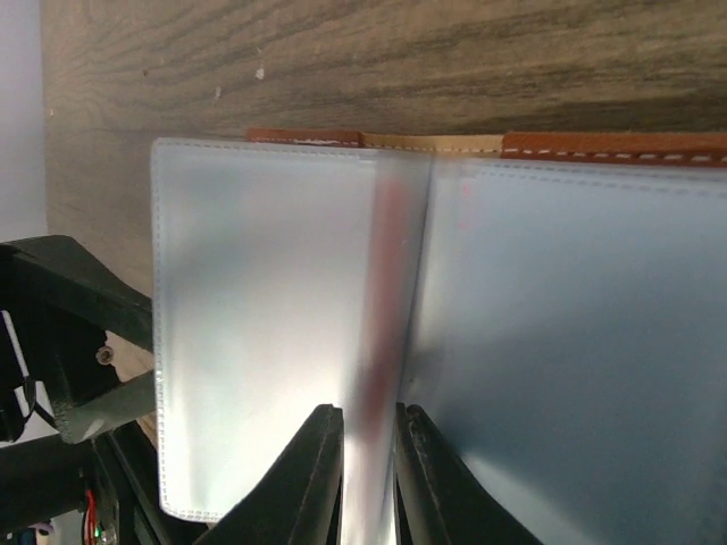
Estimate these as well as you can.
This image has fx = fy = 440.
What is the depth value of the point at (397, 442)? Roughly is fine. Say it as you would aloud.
Three inches.

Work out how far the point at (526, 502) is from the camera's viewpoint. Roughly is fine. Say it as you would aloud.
Three inches.

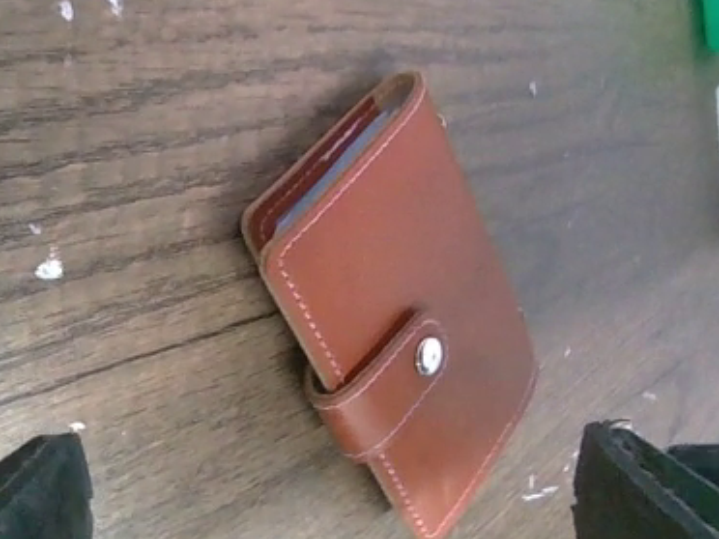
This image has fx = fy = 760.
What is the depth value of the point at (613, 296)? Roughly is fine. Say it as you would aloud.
Thirteen inches.

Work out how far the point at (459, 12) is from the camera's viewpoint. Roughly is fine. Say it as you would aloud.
Nine inches.

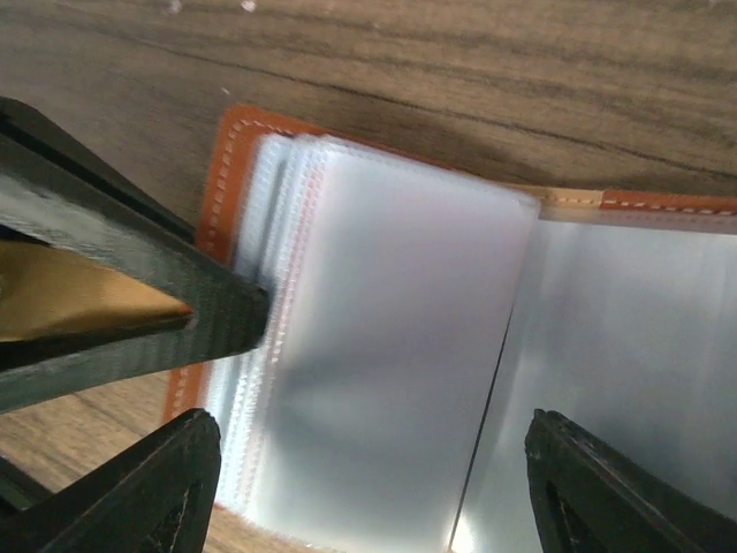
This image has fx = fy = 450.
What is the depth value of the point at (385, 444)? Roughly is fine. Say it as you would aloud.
Four inches.

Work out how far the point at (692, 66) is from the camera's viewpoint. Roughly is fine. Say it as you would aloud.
Four inches.

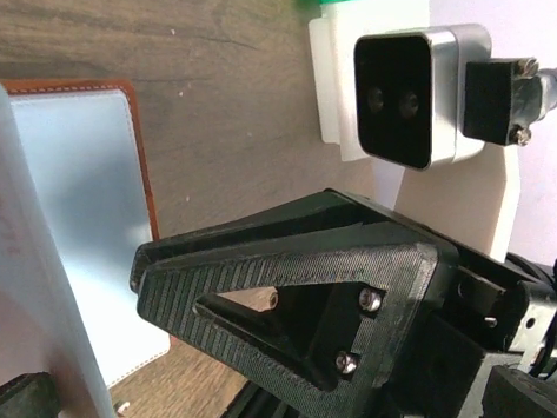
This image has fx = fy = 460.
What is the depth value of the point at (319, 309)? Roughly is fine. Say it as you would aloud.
Six inches.

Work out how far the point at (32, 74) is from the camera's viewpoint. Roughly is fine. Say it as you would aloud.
Six inches.

